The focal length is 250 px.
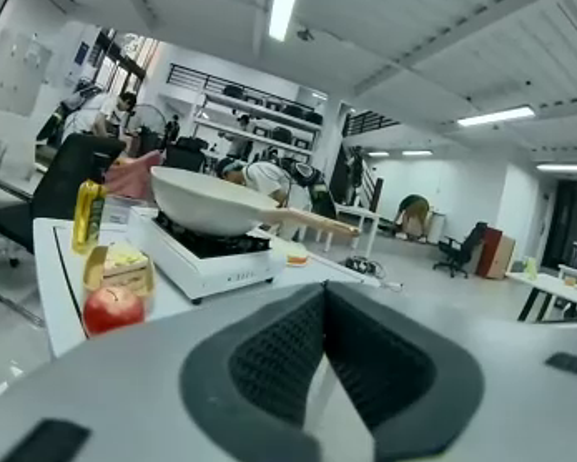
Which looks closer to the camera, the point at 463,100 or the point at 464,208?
the point at 463,100

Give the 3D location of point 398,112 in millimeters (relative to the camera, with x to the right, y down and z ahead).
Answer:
(2054, -2165, 4014)

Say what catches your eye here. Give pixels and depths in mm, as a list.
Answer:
- pan (212,201): 454 mm

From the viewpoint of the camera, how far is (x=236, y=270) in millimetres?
507

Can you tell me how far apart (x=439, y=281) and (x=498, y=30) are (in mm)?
3576

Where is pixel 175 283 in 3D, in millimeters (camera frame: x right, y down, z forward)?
(-225, 111, 504)

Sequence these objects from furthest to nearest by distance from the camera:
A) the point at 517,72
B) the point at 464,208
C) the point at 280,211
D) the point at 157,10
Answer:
the point at 464,208
the point at 157,10
the point at 517,72
the point at 280,211

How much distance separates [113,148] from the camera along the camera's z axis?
1158 mm

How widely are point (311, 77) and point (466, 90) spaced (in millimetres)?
2519

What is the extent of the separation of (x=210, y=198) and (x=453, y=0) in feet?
8.372

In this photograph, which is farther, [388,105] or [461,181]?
[461,181]

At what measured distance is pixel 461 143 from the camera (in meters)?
4.219

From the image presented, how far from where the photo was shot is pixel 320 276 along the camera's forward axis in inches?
29.95

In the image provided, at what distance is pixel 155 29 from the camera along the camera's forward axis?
3.067 metres

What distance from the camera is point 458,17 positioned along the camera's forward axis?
1.432m

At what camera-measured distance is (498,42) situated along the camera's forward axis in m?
1.500

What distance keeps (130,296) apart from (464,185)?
5.862 meters

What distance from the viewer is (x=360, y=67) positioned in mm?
3023
